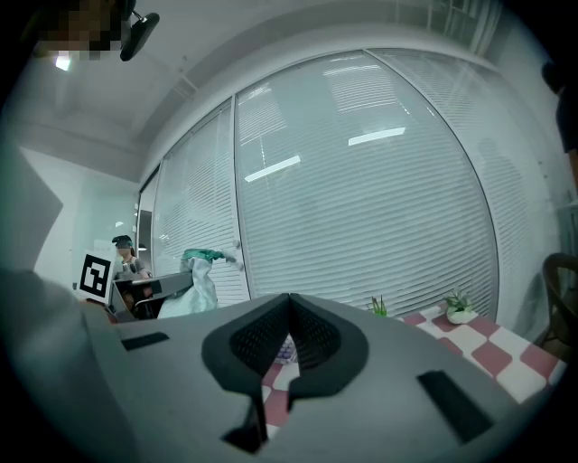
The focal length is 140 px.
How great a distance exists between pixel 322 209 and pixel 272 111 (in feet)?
2.16

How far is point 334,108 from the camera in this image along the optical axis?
19.91 inches

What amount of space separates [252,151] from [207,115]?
0.85m

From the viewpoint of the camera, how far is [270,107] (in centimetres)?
64.9

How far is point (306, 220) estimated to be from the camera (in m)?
0.50

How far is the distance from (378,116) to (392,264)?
2.018ft

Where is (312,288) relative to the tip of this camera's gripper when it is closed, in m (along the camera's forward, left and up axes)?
(0.358, -0.091, -0.164)

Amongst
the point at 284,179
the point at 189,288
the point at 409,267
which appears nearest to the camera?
the point at 189,288

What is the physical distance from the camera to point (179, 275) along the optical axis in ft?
0.55

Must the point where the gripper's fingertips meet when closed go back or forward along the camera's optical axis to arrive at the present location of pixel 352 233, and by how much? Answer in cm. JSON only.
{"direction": "forward", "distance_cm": 33.2}

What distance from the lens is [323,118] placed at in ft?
1.71

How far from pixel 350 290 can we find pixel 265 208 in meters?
0.46

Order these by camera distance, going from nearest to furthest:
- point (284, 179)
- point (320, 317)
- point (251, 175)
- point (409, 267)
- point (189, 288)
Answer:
point (320, 317)
point (189, 288)
point (409, 267)
point (284, 179)
point (251, 175)

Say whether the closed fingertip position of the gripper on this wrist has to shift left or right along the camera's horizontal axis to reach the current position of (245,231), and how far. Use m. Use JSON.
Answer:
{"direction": "left", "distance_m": 0.194}

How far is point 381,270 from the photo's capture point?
0.39 m

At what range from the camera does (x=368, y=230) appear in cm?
42.0

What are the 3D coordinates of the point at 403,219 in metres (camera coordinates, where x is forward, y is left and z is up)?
(0.380, -0.382, 0.032)

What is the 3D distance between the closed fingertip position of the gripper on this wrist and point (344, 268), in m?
0.39

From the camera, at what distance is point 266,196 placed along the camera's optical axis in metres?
0.58

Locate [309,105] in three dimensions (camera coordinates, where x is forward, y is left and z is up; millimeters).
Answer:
(557, -102, 638)

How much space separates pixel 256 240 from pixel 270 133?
549 millimetres

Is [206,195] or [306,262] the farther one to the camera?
[206,195]

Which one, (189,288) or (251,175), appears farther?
(251,175)

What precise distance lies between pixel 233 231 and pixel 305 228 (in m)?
0.34

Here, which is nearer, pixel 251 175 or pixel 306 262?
pixel 306 262

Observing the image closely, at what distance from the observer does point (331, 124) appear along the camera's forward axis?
50.4 centimetres

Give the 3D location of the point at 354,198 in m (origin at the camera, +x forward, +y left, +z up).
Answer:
(0.448, -0.229, 0.107)
